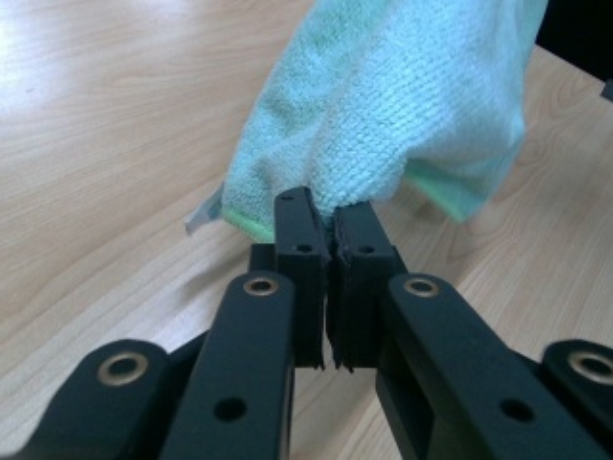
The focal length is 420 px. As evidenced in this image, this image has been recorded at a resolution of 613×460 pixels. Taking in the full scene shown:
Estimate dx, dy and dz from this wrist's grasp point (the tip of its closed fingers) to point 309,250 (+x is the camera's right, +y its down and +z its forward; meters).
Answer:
(0.000, 0.009, -0.023)

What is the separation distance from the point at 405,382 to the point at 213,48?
309 mm

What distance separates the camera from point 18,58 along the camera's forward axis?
26.2 centimetres

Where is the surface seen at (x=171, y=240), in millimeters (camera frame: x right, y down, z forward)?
(-69, 5, 209)

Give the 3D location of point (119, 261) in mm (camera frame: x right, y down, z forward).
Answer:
(-89, 15, 195)

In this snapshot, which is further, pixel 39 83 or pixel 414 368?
pixel 39 83

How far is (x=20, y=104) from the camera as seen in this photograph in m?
0.239

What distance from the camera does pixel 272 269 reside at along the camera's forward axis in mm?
93

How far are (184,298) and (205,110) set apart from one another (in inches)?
5.48

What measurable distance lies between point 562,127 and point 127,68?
35.9 cm

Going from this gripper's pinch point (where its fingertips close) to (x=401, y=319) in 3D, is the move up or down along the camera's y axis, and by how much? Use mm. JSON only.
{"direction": "down", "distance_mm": 19}

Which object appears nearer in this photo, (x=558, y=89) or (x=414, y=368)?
(x=414, y=368)

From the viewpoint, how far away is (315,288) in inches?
3.26

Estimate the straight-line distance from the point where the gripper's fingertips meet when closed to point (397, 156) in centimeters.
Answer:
2.9

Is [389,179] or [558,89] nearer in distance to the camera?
[389,179]

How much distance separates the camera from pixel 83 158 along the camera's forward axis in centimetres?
22.6

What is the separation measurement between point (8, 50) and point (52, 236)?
15.8 centimetres

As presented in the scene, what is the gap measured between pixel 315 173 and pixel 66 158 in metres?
0.176

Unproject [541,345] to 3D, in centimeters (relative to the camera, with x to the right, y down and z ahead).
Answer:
(12.5, 6.2, 22.6)

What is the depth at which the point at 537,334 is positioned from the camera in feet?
0.753

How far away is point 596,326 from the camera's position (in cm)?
24.2

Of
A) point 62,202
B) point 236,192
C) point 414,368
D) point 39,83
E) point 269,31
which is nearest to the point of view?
point 414,368

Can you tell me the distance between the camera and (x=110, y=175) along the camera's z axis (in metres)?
0.224

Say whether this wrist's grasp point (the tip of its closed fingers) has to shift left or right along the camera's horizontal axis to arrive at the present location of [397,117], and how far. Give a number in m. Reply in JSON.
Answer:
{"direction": "right", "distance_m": 0.024}

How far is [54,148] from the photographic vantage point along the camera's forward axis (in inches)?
8.87

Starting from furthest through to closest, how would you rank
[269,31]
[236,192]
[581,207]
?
[269,31]
[581,207]
[236,192]

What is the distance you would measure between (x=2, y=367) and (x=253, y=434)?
16.0 cm
